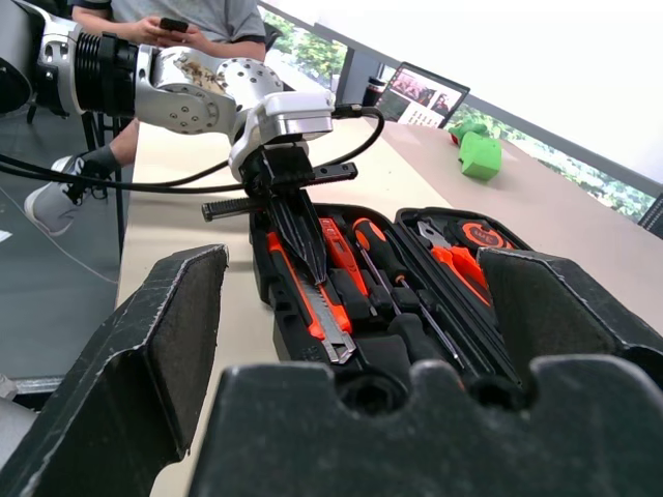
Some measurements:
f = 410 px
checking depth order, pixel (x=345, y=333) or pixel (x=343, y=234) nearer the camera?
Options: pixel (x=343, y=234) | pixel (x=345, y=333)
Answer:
pixel (x=345, y=333)
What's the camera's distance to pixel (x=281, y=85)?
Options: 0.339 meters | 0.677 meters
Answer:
0.339 meters
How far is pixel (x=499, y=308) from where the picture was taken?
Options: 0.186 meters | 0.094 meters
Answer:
0.094 meters
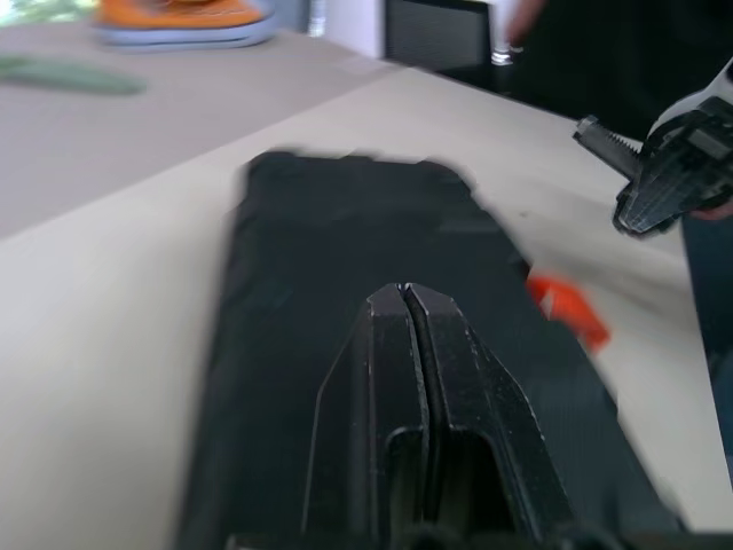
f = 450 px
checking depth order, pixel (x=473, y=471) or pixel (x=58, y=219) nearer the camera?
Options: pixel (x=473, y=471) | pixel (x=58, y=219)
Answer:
pixel (x=473, y=471)
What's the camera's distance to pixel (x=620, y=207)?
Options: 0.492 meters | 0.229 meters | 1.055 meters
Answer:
0.229 meters
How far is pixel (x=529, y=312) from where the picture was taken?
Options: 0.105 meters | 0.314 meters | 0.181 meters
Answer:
0.181 meters
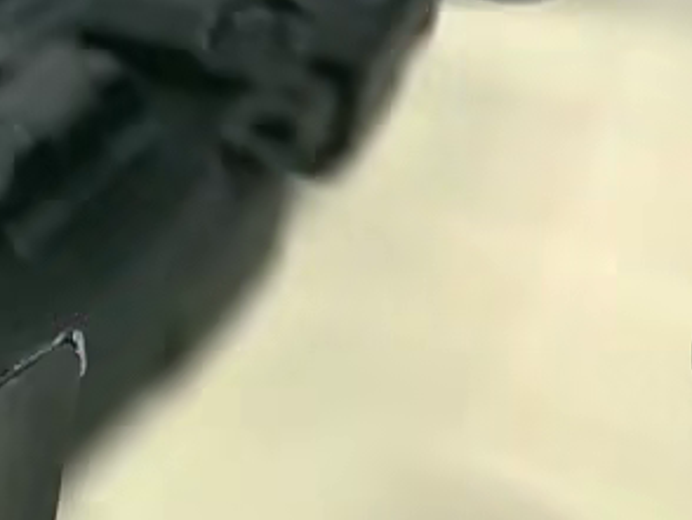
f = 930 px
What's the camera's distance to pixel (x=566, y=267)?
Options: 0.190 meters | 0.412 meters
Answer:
0.190 meters
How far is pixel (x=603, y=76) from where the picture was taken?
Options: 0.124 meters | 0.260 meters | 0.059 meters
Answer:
0.260 meters
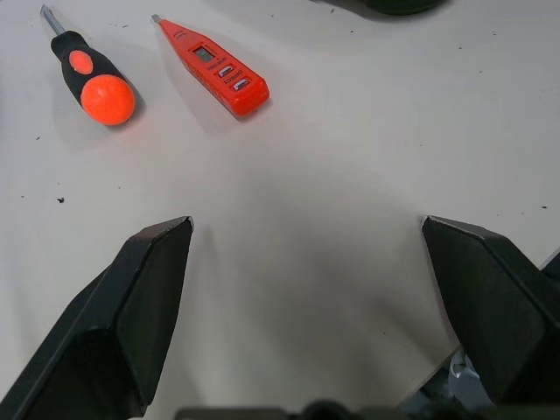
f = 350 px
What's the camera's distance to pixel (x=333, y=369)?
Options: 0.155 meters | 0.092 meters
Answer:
0.092 meters
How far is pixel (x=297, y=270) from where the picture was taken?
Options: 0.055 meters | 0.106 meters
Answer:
0.106 meters
